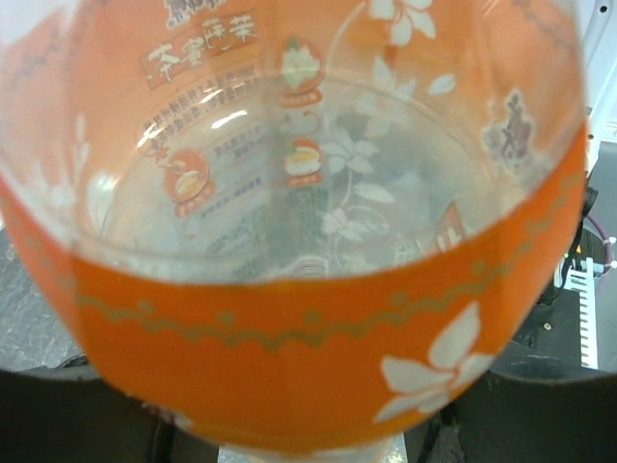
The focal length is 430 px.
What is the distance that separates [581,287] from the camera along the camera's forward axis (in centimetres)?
51.5

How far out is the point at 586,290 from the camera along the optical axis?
512mm

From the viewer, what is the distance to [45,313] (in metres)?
0.566

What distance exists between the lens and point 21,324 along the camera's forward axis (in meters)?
0.558

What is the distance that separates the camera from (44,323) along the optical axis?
556 mm

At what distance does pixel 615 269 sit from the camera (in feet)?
1.735

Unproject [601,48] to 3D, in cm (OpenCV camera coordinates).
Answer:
(26.0, -16.2, 36.8)

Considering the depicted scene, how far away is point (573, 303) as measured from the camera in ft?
1.643

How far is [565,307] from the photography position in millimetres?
499

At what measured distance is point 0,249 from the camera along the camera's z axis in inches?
25.56
